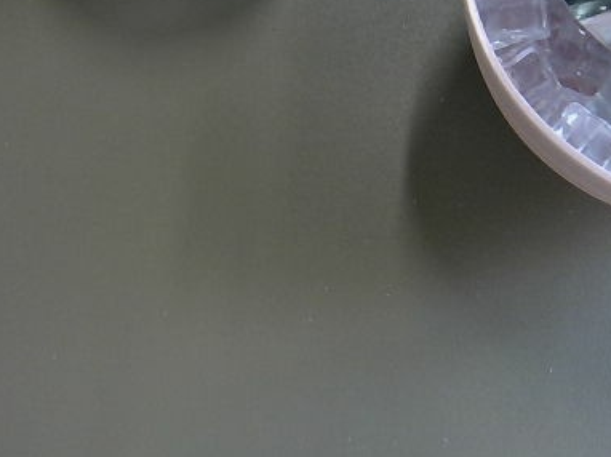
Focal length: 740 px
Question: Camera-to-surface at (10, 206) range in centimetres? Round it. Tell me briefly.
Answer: That's 36 cm.

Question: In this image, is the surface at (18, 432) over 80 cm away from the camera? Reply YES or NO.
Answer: NO

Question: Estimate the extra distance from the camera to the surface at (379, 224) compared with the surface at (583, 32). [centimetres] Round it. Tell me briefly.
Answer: Depth difference is 6 cm.

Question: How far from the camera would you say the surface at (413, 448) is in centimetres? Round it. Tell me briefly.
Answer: The surface at (413, 448) sits about 32 cm away.

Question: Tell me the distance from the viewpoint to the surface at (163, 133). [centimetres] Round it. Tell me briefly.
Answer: Depth: 36 cm.

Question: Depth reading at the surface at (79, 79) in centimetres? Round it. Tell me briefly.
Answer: It's about 37 cm away.

